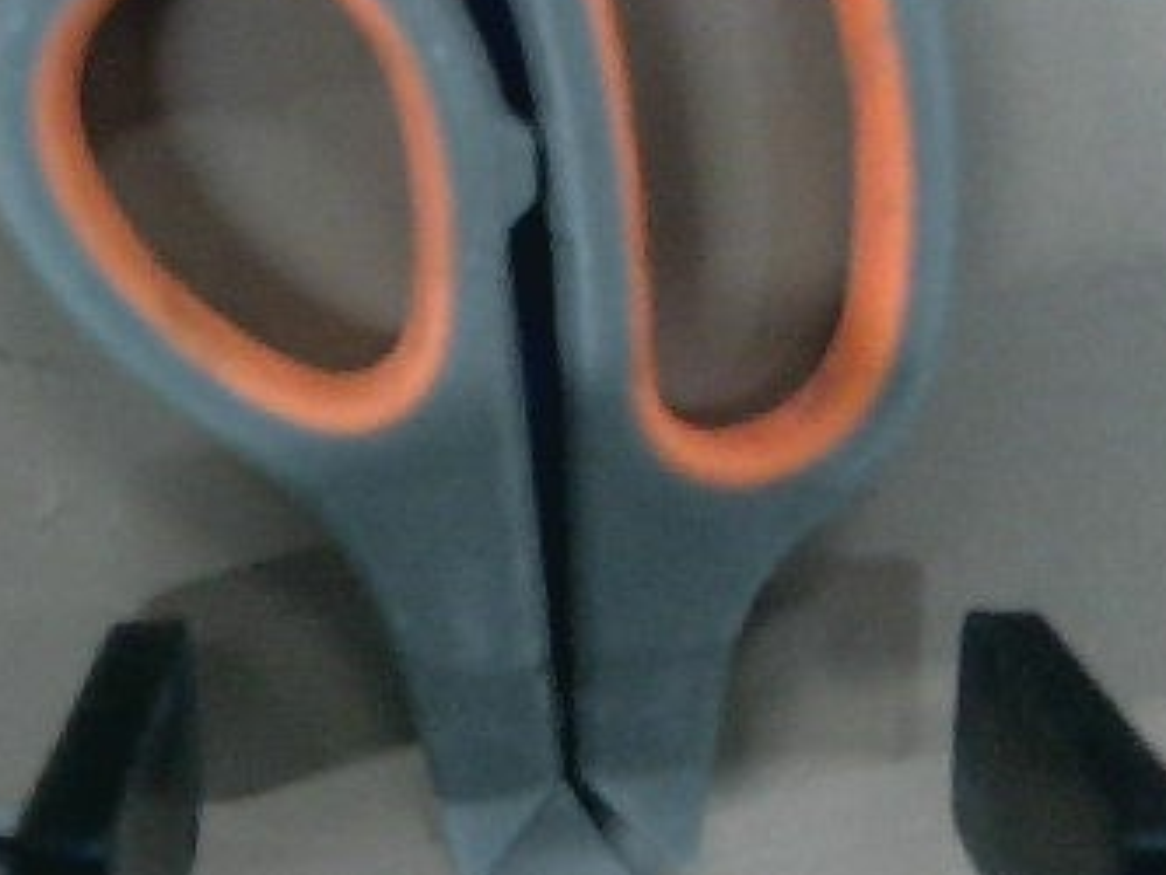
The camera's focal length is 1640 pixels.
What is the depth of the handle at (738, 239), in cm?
14.5
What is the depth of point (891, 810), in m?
0.160
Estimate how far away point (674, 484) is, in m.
0.141
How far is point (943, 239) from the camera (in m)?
0.143
